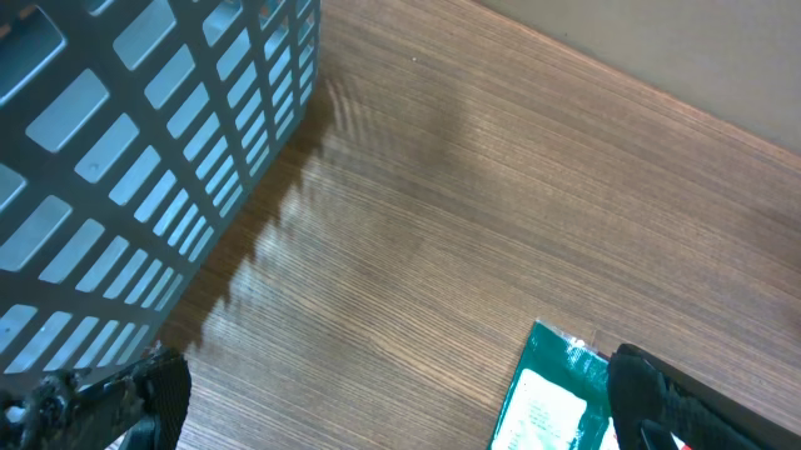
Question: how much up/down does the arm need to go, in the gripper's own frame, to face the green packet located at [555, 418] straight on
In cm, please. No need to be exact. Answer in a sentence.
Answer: Aligning the fingers with the green packet located at [555, 418], as seen in the wrist camera, takes a vertical move of 19 cm down.

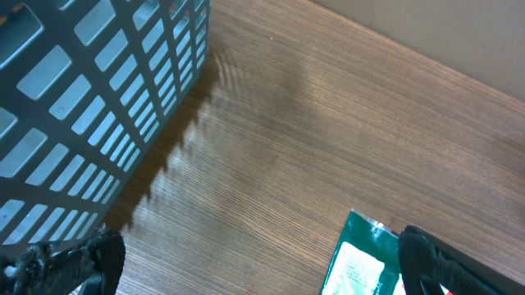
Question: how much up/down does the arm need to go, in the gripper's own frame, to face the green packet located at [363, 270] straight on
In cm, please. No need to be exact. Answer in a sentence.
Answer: Aligning the fingers with the green packet located at [363, 270], as seen in the wrist camera, takes a vertical move of 19 cm down.

